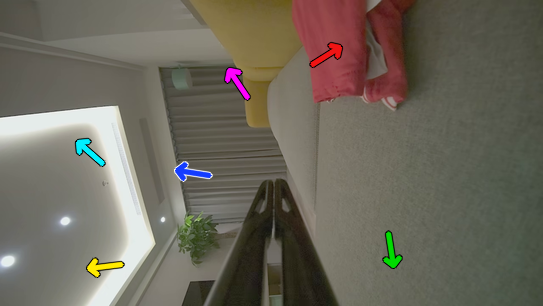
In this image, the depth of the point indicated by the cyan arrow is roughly seven feet.
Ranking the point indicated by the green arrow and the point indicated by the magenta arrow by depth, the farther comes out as the point indicated by the magenta arrow.
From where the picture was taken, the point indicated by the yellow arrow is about eight feet away.
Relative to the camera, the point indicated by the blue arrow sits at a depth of thirteen feet.
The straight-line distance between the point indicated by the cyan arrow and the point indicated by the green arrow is ten feet.
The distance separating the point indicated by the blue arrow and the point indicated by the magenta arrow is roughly seven feet.
